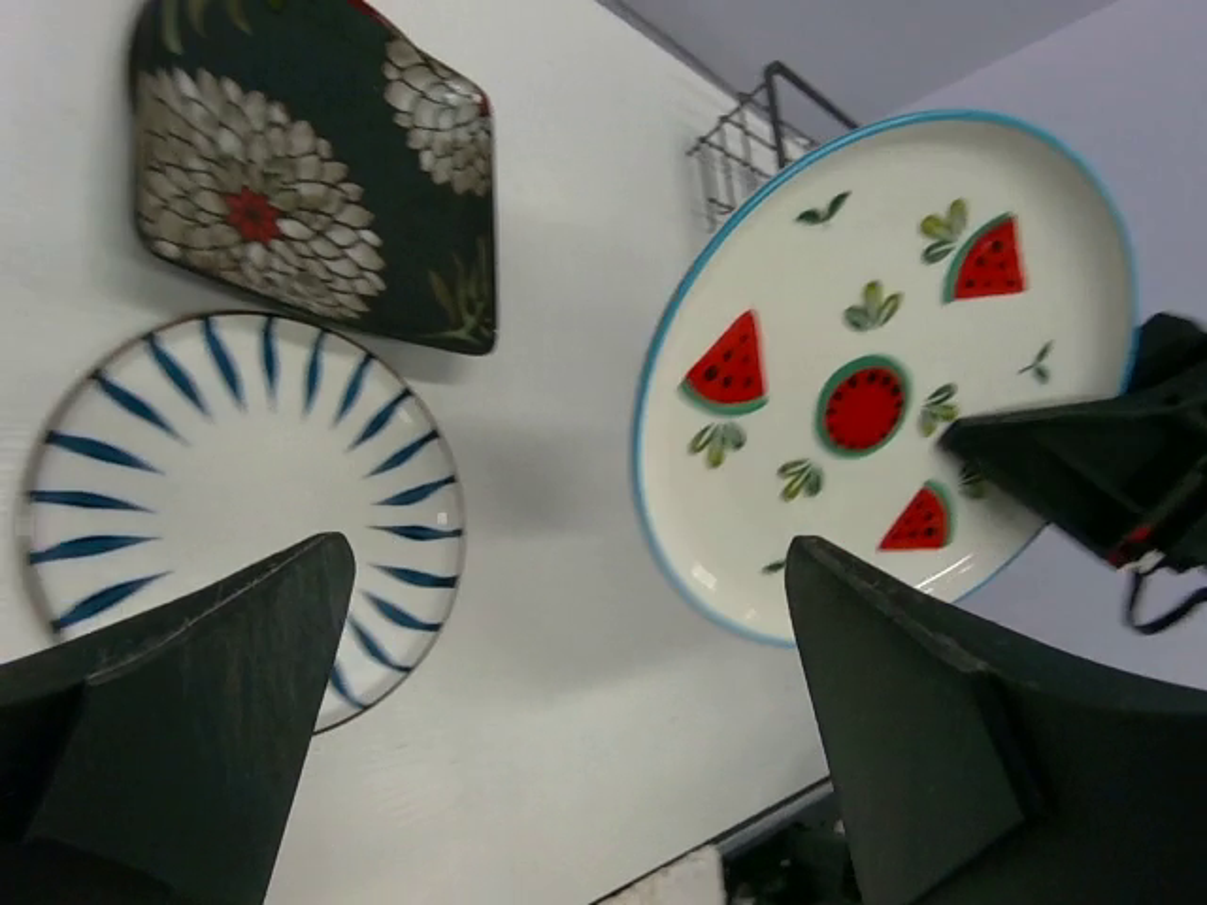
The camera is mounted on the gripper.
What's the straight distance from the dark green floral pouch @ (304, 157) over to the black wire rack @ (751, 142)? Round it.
22 inches
